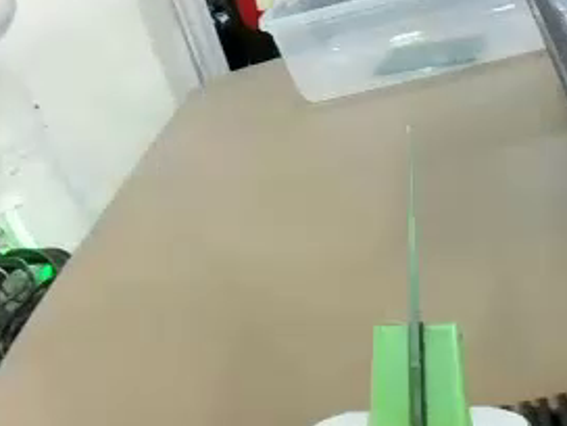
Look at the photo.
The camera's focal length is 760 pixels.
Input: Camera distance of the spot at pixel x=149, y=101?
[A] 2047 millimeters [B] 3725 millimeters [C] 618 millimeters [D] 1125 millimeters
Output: [A]
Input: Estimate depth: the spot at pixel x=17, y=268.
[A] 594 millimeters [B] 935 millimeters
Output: [B]
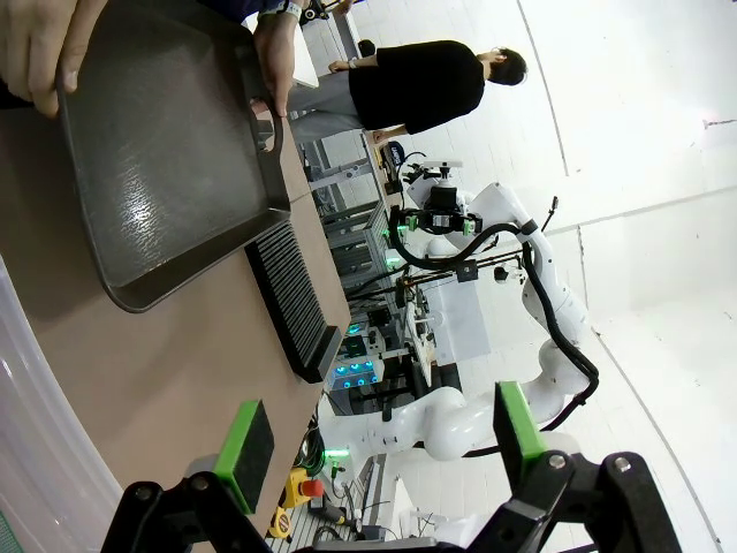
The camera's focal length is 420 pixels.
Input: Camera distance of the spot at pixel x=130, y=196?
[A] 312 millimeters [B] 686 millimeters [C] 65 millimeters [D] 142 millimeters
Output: [A]
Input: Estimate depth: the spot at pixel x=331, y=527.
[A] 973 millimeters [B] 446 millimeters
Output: [A]
